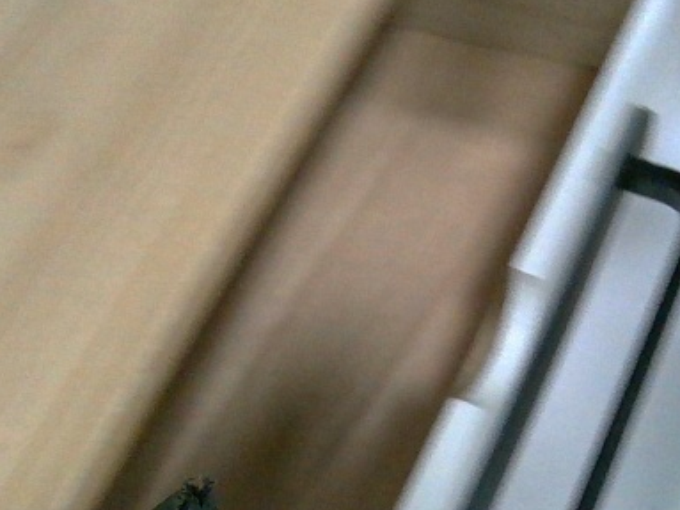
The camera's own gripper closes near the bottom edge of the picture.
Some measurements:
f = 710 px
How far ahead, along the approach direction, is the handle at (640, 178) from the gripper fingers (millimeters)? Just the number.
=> 165
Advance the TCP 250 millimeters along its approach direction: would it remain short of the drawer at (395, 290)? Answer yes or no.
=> No
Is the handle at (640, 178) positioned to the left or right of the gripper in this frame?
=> right
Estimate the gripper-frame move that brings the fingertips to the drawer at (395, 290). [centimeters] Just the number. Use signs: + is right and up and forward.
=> -2.1, -6.1, 19.1
